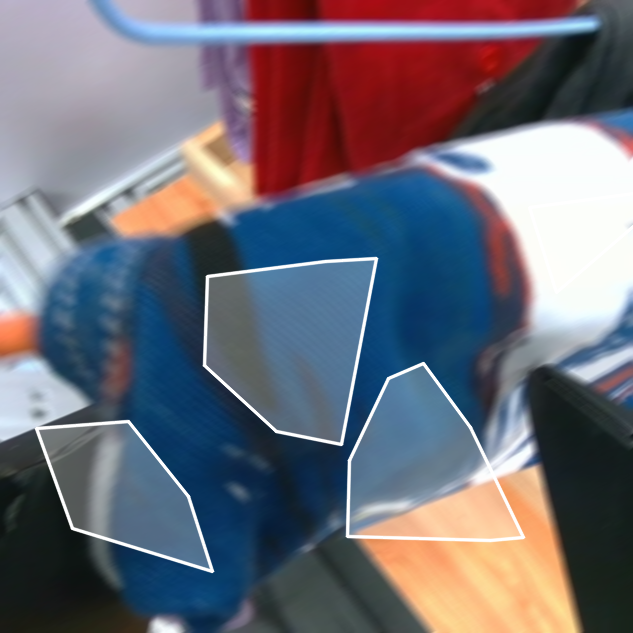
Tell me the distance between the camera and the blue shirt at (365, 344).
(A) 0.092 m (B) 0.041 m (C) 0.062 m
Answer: (A)
